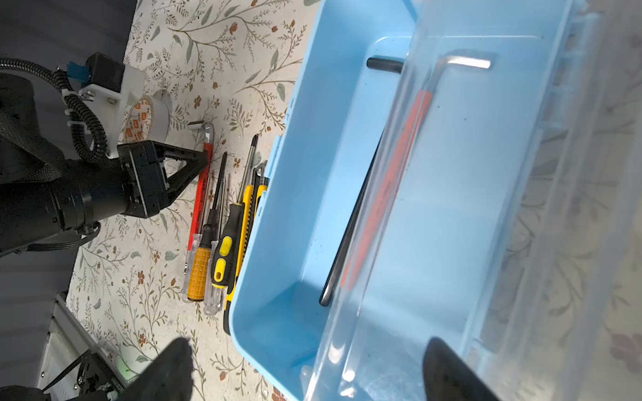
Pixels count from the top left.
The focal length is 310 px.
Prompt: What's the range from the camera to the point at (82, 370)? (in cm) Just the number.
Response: 49.3

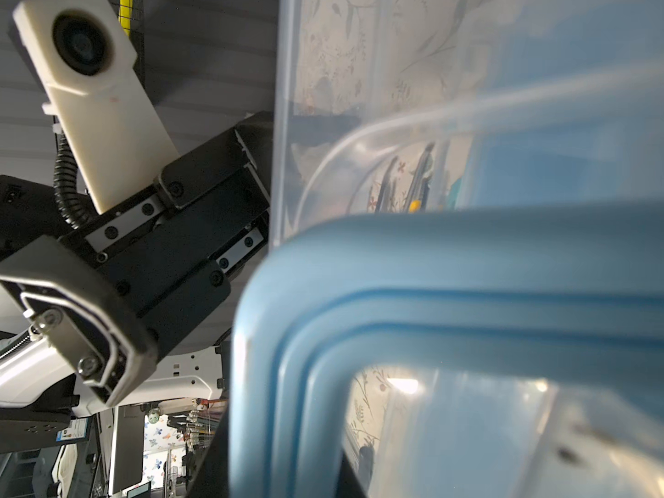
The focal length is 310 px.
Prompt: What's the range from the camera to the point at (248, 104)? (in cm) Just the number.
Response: 62.6

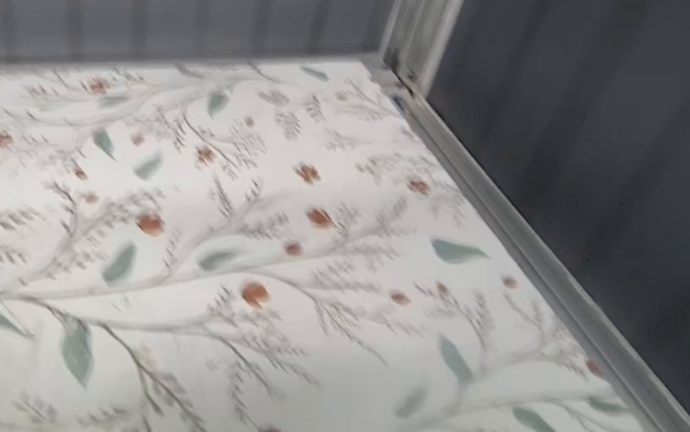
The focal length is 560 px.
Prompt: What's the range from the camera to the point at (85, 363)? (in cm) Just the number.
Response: 25.3

